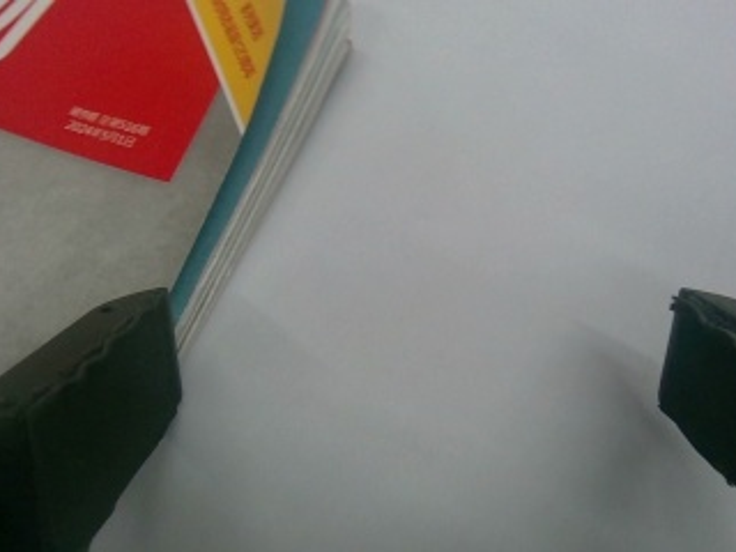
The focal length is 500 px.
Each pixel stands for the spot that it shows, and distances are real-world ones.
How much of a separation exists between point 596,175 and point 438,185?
1.56 inches

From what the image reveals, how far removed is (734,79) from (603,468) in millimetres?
115

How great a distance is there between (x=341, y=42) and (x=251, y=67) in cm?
2.5

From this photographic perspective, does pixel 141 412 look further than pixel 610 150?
No

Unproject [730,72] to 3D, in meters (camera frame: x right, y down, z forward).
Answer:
(0.101, -0.057, 0.137)

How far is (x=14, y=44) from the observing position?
12.7 centimetres

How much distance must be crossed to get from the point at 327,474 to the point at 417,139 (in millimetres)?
79

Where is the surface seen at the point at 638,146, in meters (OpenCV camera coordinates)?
(0.069, -0.033, 0.125)

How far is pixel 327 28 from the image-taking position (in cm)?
13.5

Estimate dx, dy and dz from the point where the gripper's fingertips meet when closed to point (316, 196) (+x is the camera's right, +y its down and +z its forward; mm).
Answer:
(-22, -25, 2)

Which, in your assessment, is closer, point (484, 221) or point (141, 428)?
point (141, 428)

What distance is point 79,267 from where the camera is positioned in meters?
0.105

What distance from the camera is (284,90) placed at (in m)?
0.126

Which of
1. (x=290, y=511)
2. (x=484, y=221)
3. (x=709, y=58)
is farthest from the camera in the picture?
(x=709, y=58)

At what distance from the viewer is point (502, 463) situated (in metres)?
0.095

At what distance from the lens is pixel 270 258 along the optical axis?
0.355 feet

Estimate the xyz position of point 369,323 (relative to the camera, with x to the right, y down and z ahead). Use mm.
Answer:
(0, 10, 104)

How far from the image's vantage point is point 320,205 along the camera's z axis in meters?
0.114

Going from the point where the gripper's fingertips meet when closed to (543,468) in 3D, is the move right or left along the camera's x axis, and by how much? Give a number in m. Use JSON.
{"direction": "right", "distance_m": 0.023}

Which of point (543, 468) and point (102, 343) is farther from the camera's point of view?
point (543, 468)

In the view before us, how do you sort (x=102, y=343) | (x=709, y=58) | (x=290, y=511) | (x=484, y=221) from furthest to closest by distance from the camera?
(x=709, y=58)
(x=484, y=221)
(x=290, y=511)
(x=102, y=343)

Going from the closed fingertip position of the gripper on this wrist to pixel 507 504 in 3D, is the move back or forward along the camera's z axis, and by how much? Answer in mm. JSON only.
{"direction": "back", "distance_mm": 20}

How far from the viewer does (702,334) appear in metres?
0.074

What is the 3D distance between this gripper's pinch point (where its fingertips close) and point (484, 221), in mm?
25

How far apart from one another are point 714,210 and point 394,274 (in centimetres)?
8.0

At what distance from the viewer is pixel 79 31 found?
130 millimetres

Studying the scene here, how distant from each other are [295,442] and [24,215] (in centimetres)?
7.7
